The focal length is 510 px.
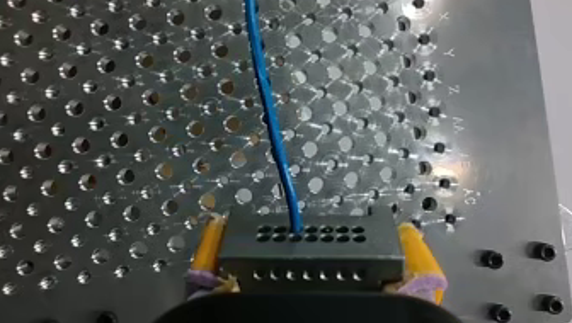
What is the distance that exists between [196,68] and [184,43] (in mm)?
15

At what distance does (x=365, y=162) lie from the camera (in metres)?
0.279

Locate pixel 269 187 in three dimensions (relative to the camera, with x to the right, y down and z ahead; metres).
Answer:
(-0.009, 0.014, 0.279)

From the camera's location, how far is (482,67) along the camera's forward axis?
0.912 feet

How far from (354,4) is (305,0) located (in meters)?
0.027

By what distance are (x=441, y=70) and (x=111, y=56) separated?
0.583ft

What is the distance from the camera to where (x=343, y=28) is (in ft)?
0.909

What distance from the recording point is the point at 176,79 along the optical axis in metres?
0.277

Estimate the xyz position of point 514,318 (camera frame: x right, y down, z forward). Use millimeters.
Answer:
(127, 87, 281)

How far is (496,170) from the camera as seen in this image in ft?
0.917

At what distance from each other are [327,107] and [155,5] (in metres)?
0.107

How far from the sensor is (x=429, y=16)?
27.7 centimetres

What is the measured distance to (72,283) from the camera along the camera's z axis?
0.279 meters

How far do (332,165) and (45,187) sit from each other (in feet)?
0.505

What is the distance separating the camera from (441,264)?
280 millimetres

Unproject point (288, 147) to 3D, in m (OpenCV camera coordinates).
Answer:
(0.001, -0.008, 0.278)

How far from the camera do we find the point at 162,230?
0.279 meters
